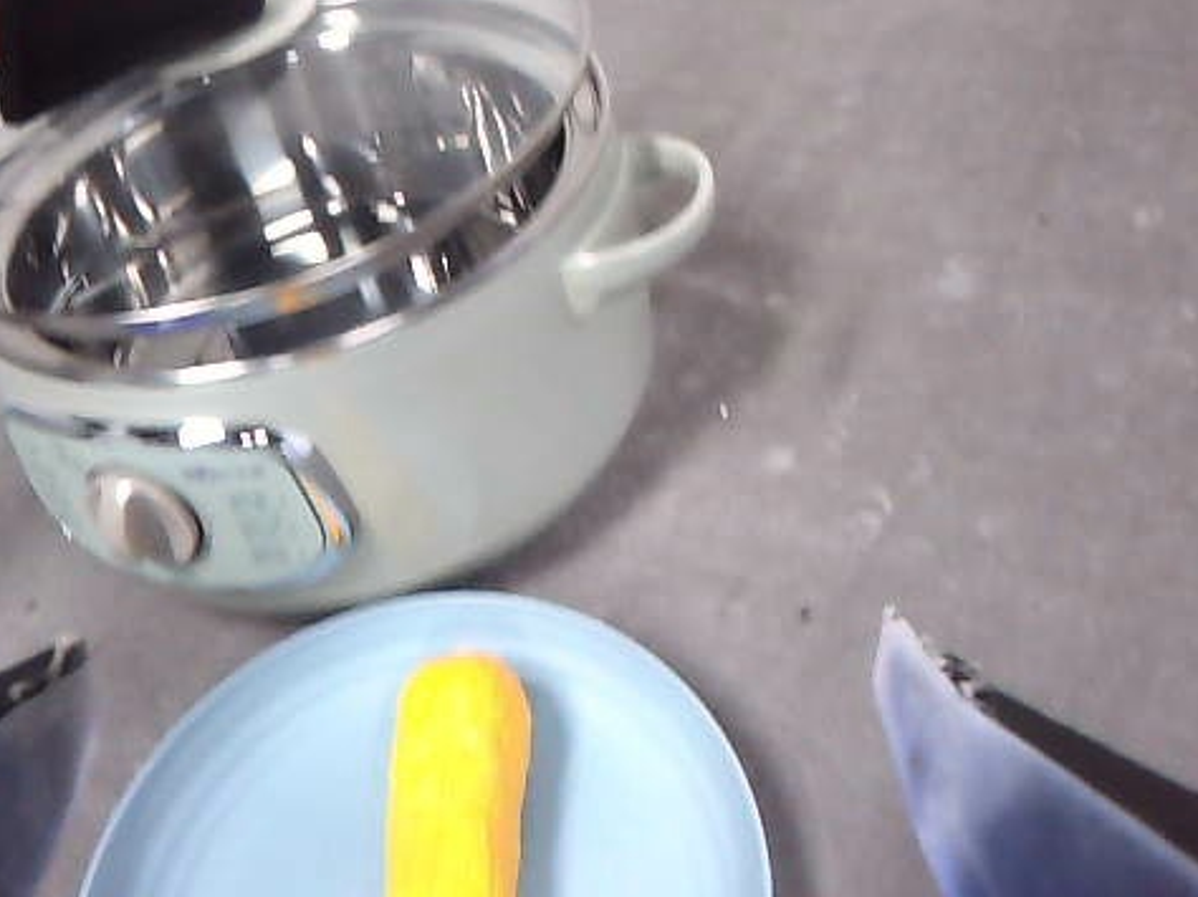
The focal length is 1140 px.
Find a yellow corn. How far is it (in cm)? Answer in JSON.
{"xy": [458, 776], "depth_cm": 33.7}
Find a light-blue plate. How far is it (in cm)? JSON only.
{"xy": [233, 883], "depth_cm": 35.6}
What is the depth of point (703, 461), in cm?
44.6
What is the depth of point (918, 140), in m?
0.560
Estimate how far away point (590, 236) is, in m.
0.359
